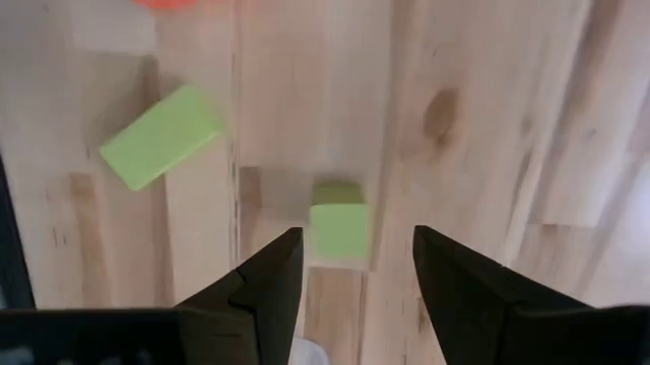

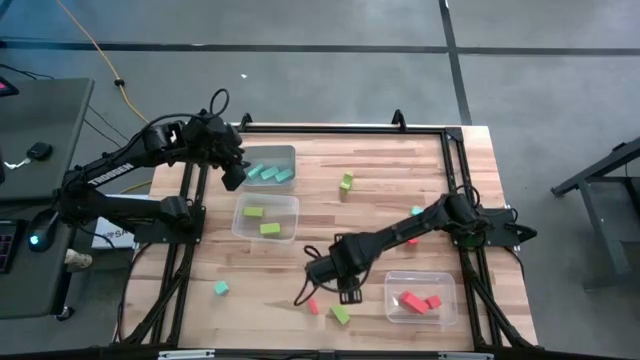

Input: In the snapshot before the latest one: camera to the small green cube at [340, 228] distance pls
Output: 0.173 m
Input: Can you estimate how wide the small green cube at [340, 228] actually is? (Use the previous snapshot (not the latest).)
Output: 0.030 m
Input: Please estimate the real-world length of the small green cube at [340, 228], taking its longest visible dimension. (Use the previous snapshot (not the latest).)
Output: 0.042 m
